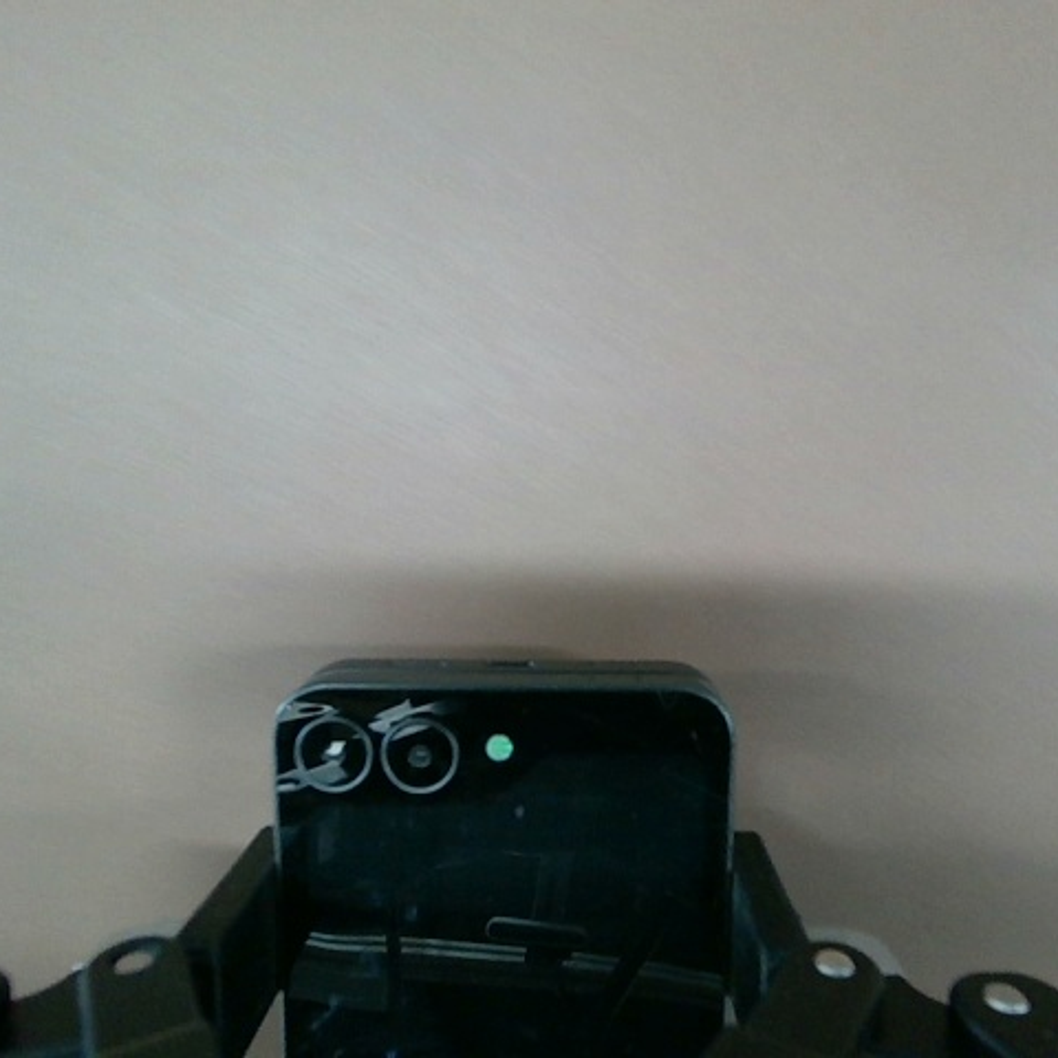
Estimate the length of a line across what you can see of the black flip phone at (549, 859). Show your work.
True span ≈ 7.0 cm
Edges: (278, 859), (728, 859)
Apparent span = 728 - 278 = 450 px
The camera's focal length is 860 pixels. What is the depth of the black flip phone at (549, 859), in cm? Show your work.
Distance from the camera = focal length · true span / apparent span = 860 · 7.0 / 450 = 13.4 cm
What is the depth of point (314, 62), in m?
0.158
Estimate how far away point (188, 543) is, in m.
0.164
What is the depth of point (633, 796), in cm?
13.2
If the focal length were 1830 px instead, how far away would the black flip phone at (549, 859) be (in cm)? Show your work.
Distance from the camera = focal length · true span / apparent span = 1830 · 7.0 / 450 = 28.5 cm
